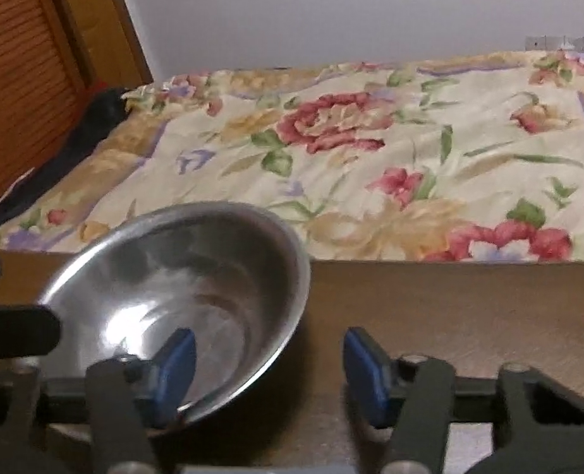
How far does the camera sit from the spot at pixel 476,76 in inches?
39.8
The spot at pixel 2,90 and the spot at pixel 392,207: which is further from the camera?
spot at pixel 2,90
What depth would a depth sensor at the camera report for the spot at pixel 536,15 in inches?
60.5
